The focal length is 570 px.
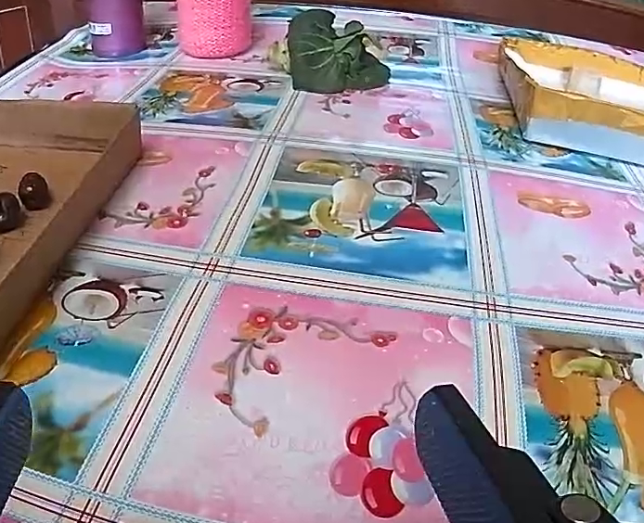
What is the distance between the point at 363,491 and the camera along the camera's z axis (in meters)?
0.194

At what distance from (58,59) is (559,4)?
119.2cm

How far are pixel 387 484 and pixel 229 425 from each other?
65mm

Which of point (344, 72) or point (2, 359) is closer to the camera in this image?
point (2, 359)

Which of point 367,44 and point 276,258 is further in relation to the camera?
point 367,44

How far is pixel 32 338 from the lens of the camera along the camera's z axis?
0.238m

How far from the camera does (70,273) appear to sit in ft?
0.911

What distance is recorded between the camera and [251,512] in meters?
0.184

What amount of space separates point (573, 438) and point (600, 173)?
0.853 feet

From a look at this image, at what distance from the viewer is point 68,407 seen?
210 mm

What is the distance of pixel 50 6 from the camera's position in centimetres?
136.5

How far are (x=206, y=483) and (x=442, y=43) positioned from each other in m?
0.558

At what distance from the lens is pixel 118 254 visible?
29.3 cm

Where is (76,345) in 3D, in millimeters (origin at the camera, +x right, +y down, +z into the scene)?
(-109, 39, 239)

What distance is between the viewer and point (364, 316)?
10.58 inches

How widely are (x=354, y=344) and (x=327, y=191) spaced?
130mm

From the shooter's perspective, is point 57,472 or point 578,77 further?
point 578,77

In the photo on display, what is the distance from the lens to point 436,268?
11.88 inches

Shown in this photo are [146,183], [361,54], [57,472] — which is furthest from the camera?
[361,54]

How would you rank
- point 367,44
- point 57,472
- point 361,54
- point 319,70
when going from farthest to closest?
point 367,44
point 361,54
point 319,70
point 57,472

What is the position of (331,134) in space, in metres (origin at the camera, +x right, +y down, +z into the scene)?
(0.008, -0.094, 0.417)

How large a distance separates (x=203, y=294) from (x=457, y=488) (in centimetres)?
19.7

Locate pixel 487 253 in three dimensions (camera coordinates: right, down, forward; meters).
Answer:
(0.095, -0.004, 0.316)
